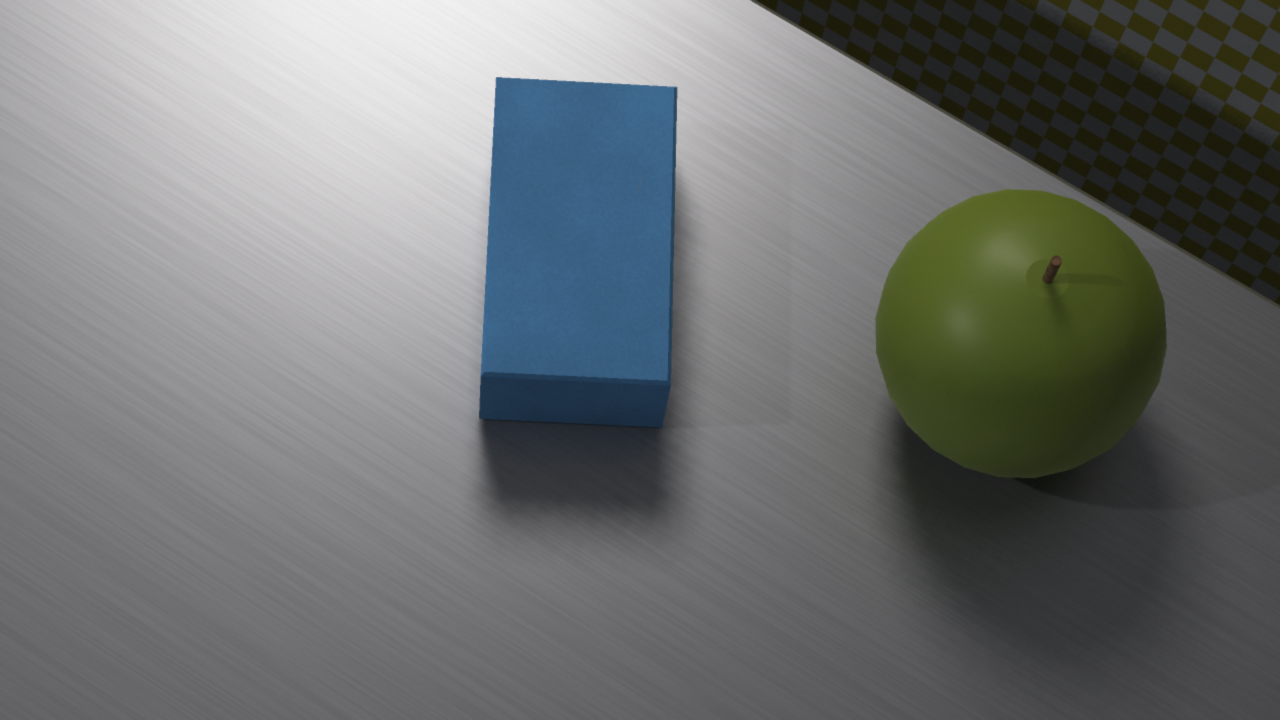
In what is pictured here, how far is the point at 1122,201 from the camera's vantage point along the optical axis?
1239mm

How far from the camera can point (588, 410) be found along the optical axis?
0.67 metres

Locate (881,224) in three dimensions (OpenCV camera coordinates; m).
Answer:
(0.062, -0.035, 0.703)

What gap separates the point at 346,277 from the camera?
0.69 m

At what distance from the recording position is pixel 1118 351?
630 mm

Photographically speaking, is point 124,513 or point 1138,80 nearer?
point 124,513

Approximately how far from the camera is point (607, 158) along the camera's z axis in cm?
67.2

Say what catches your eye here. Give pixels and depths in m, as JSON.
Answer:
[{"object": "block", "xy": [580, 253], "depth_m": 0.661}]

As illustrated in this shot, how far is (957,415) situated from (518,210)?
0.387 ft

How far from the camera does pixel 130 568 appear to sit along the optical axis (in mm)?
654

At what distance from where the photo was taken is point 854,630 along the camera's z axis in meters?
0.66

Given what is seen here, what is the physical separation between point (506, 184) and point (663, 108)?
0.146ft

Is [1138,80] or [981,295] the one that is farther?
[1138,80]

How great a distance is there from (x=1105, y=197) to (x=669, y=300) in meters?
0.62

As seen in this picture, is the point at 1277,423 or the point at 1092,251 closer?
the point at 1092,251

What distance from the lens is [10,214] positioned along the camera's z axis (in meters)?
0.69

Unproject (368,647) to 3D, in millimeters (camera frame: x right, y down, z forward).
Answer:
(-65, 68, 650)

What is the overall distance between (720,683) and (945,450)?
77mm
